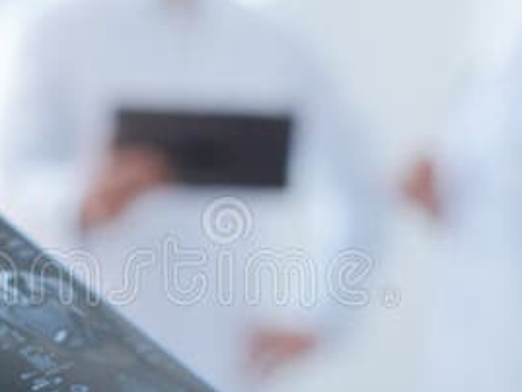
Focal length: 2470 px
Compute the depth of the man in white coat located at <176, 63> in camera coordinates. I need it in feet. Roughly is fine. Number only. 12
How far does the camera sit from pixel <158, 16> (feet)? Roughly is fine. Number only. 12
Give me the range from the camera to the tablet computer located at <213, 145>. I need it in feet. Roughly is fine. Number only. 11
What's the camera's distance to pixel <219, 30> (feet)? Roughly is fine. Number only. 12
How far into the scene is pixel <505, 145>, counting from the camera (feet)? Roughly is fine. Number only. 12
I'd like the distance from the camera to pixel <219, 149>. I need it in feet. Roughly is fine. Number only. 11
